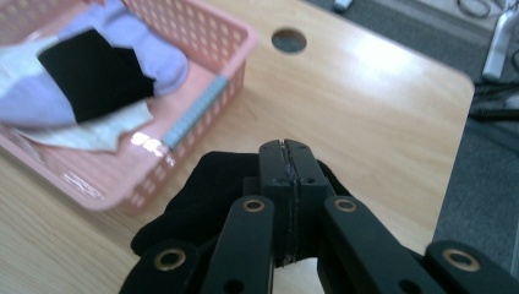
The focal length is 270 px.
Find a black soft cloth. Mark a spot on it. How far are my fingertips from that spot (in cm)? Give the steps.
Where the fingertips would meet: pixel (279, 167), depth ≈ 11.2 cm
Black soft cloth: pixel (94, 70), depth ≈ 29.3 cm
Ahead = object depth − fingertip depth = 29.3 − 11.2 = 18.1 cm
Right of the fingertips ≈ -19.1 cm
Down from the fingertips ≈ -9.4 cm
Distance = √(ahead² + right² + down²) = √(18.1² + (-19.1)² + (-9.4)²) = 27.9 cm
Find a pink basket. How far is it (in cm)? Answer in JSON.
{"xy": [121, 184], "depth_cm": 18.8}
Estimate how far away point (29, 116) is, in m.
0.26
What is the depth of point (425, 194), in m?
0.29
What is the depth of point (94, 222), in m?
0.26
